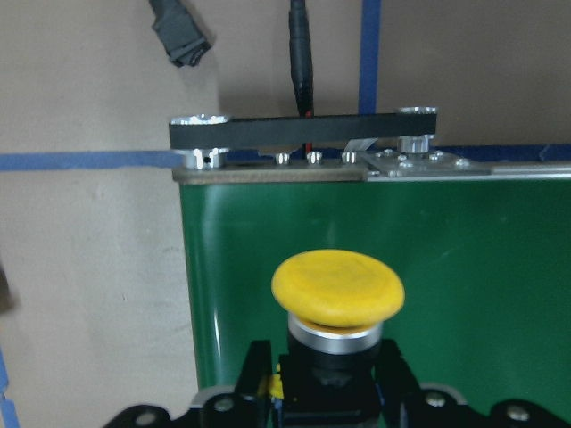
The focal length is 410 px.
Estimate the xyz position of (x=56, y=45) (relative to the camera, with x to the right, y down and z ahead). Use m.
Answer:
(-0.123, -0.090, 0.219)

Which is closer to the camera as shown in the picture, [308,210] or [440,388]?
[440,388]

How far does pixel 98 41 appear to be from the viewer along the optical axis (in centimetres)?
21.9

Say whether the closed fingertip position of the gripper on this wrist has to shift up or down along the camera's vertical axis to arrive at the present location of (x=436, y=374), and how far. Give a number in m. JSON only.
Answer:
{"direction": "down", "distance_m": 0.020}

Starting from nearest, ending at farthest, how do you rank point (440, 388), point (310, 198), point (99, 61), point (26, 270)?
point (440, 388)
point (310, 198)
point (99, 61)
point (26, 270)

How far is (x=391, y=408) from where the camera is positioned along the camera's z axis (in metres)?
0.116

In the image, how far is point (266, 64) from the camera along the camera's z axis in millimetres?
225

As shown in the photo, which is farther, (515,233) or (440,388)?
(515,233)

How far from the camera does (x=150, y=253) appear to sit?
0.254 meters

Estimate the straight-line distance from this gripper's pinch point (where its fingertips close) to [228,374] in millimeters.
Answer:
57

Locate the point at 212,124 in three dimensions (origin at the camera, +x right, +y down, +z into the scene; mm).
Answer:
(-30, -36, 165)

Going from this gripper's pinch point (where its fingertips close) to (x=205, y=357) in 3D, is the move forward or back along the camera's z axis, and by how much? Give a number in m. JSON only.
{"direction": "forward", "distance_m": 0.034}

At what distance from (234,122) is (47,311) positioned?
0.189 metres

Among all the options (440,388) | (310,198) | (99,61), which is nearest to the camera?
(440,388)

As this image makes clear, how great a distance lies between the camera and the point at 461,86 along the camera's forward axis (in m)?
0.233

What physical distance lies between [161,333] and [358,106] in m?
0.187

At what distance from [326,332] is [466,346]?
0.109 metres

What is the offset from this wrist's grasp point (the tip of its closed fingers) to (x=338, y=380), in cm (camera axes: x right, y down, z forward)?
(0.3, -0.8, -3.6)

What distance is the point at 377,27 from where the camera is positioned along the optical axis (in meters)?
0.222

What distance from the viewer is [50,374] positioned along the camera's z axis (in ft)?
0.903

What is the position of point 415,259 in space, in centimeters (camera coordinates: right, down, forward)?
(5.7, 1.9, 18.4)

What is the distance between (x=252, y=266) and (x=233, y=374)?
0.185 feet

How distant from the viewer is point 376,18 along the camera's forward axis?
0.221 metres

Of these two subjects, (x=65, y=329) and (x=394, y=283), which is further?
(x=65, y=329)

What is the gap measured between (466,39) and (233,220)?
16.4 centimetres

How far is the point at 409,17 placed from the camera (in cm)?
22.2

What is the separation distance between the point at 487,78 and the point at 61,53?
0.766 ft
